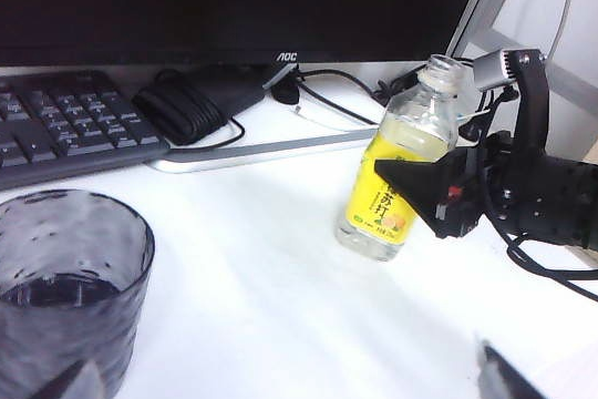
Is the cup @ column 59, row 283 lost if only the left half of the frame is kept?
no
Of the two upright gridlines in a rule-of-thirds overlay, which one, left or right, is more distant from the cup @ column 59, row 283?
right
